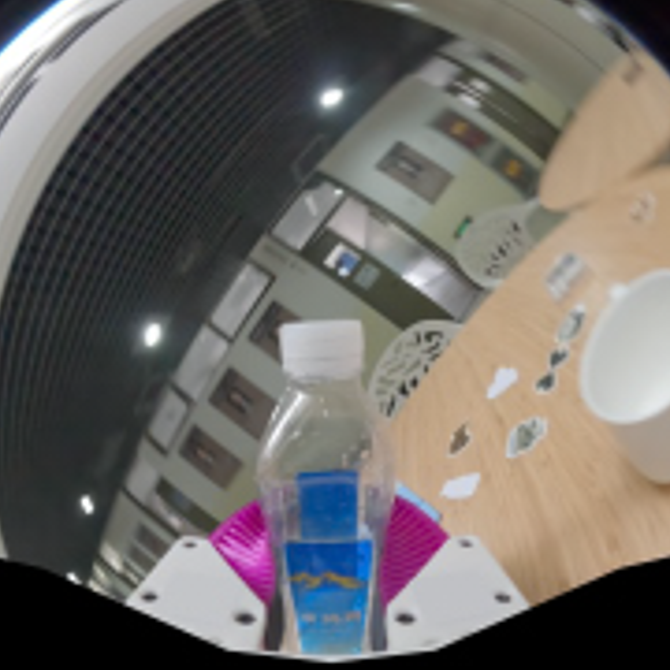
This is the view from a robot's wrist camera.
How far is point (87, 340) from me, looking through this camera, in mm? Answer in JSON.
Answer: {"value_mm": 1970}
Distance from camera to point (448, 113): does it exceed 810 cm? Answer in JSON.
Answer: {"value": false}
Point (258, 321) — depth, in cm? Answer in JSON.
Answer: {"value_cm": 409.7}
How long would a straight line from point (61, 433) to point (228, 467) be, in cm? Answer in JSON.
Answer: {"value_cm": 250.8}
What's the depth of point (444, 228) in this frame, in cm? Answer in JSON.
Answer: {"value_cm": 405.5}
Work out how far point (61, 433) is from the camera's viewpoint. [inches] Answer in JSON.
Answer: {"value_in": 79.8}
